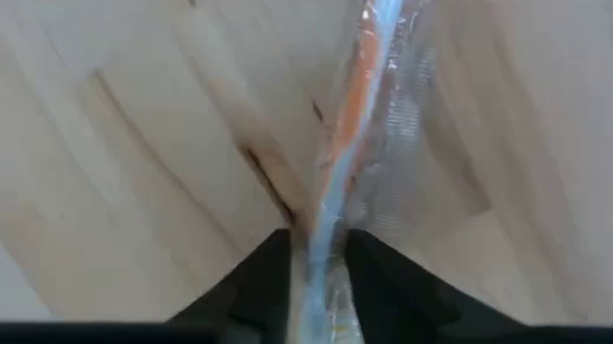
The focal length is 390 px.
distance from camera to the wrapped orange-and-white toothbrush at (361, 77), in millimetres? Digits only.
101
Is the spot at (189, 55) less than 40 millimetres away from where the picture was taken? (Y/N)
N
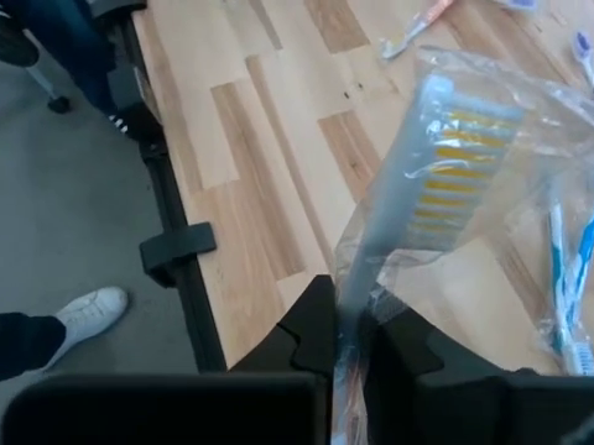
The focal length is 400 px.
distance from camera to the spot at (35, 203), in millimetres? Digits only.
1394
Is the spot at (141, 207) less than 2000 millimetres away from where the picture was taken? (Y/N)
Y
